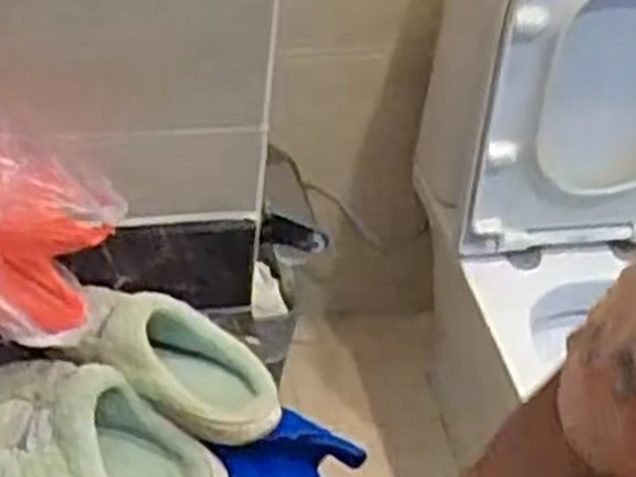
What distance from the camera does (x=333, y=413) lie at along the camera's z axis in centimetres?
152.3

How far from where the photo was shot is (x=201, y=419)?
73.5cm

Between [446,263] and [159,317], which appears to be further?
[446,263]

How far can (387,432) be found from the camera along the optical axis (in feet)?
4.872

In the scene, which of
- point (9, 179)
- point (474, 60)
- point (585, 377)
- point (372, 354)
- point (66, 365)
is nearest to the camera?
point (585, 377)

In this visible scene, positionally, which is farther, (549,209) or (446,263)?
(446,263)

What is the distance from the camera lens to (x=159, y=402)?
2.419 ft

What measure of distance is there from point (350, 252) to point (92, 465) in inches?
32.36

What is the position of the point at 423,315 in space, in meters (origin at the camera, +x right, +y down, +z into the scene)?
(0.165, 0.122, 1.609)

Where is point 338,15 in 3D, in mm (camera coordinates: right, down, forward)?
(27, -304, 1417)

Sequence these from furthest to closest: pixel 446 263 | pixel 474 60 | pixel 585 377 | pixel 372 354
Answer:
pixel 372 354 → pixel 446 263 → pixel 474 60 → pixel 585 377

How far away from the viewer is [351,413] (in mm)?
1551

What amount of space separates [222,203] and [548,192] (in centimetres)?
54.7

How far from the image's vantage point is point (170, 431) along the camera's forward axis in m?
0.736

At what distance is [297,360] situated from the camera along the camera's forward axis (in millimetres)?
1483

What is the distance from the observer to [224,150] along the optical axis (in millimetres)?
807

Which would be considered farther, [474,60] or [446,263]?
[446,263]

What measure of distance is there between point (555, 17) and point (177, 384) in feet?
2.042

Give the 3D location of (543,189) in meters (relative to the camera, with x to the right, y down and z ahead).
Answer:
(0.271, -0.058, 1.249)

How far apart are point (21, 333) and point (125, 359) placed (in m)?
0.089

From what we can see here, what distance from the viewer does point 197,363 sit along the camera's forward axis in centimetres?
78.7

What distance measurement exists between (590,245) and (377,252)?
0.333 metres

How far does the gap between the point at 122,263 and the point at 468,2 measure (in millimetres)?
565
